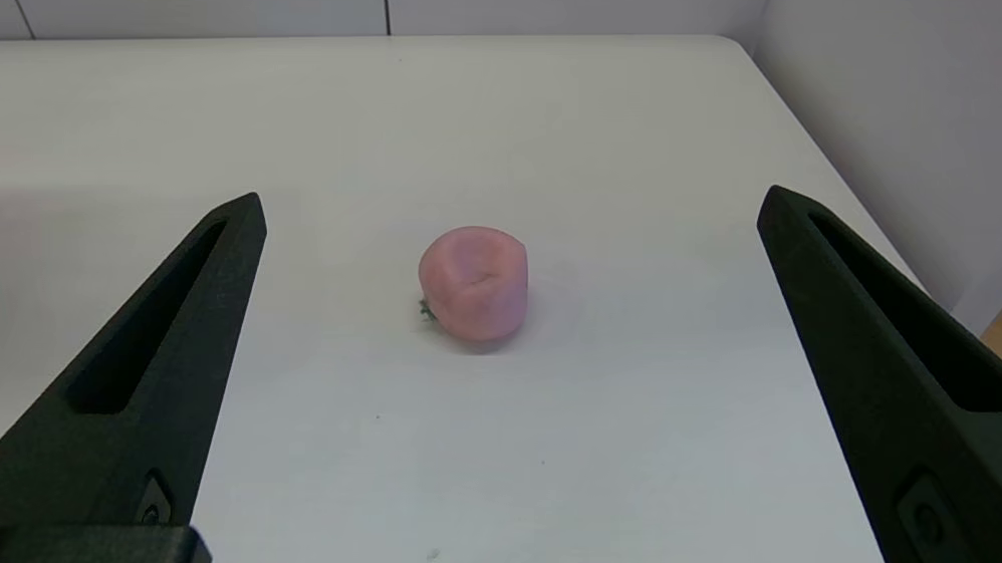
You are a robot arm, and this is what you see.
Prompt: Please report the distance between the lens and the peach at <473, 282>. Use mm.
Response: 345 mm

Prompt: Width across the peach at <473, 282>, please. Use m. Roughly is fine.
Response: 0.06 m

